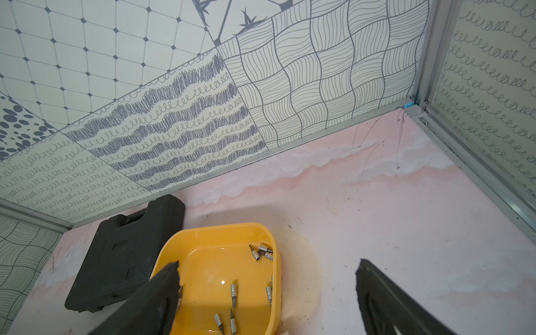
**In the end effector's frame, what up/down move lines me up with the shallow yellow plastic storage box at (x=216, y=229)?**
down by 6.8in

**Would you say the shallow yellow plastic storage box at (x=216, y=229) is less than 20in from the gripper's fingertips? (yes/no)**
yes

